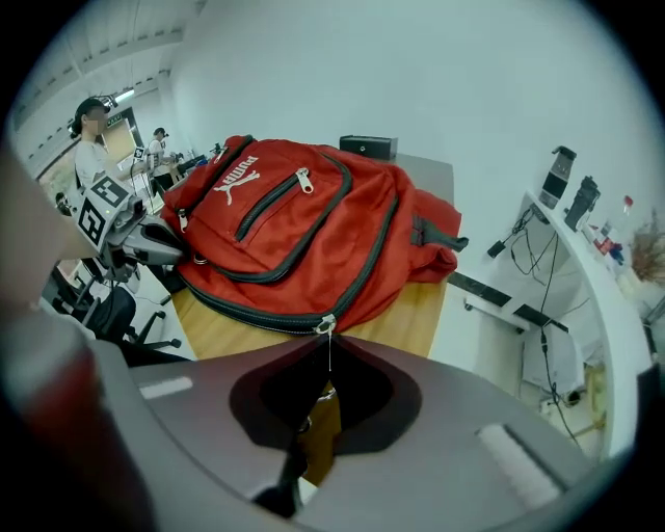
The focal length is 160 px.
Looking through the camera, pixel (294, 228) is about 19.0 centimetres away.
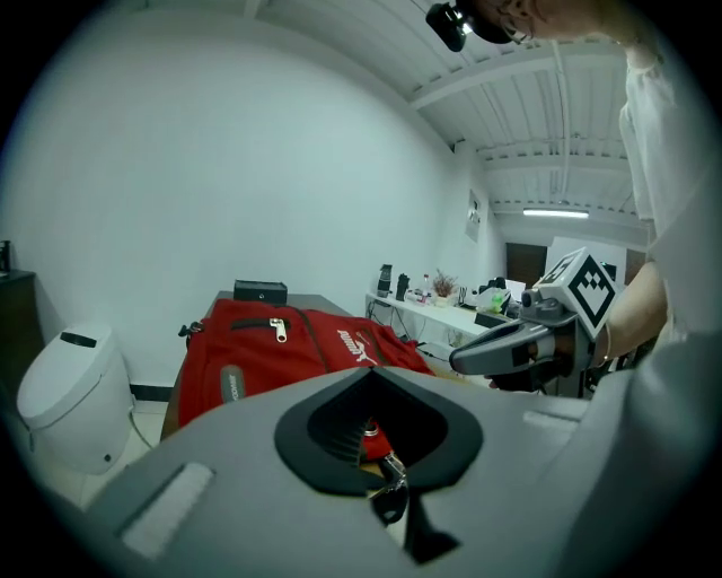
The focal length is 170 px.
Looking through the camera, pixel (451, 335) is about 198.4 centimetres away.
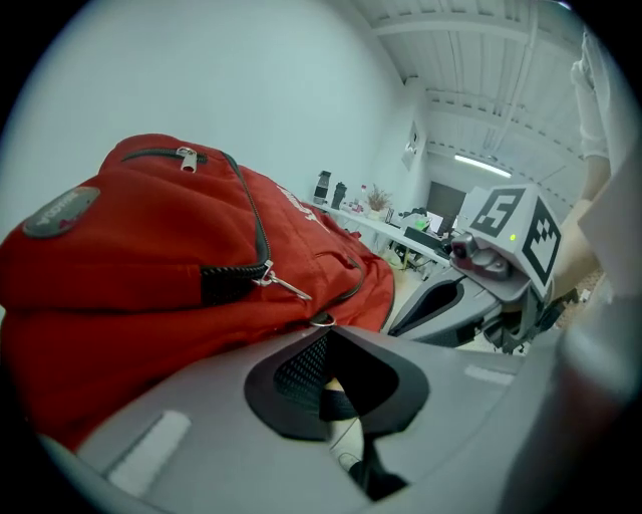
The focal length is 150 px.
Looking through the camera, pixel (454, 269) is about 14.4 centimetres away.
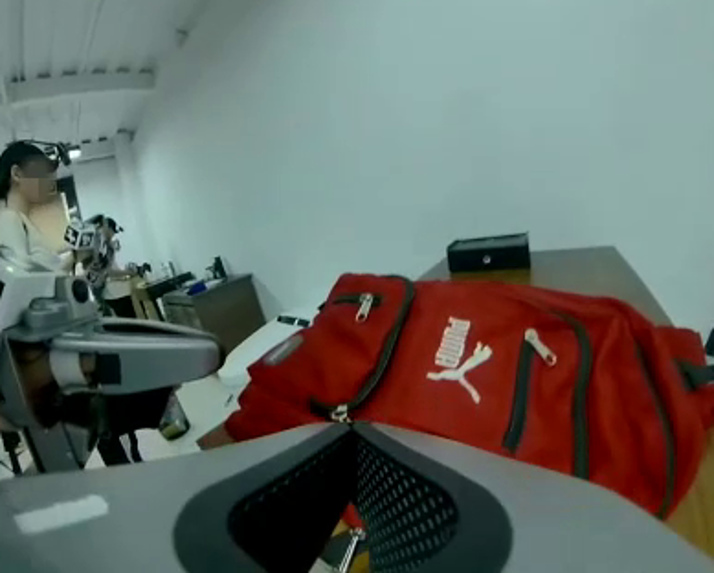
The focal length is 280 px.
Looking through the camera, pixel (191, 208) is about 222.3 centimetres away.
